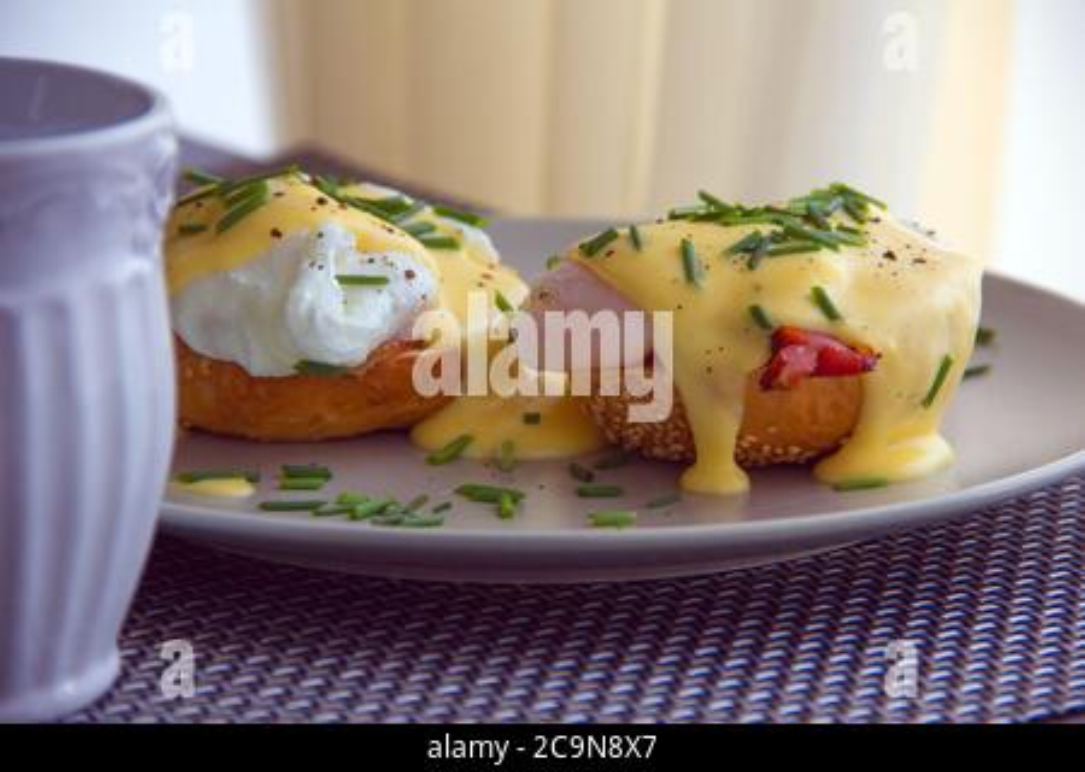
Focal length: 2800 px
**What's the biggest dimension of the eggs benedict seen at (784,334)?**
11.0 cm.

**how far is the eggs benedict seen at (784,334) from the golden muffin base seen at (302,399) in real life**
13.1 cm.

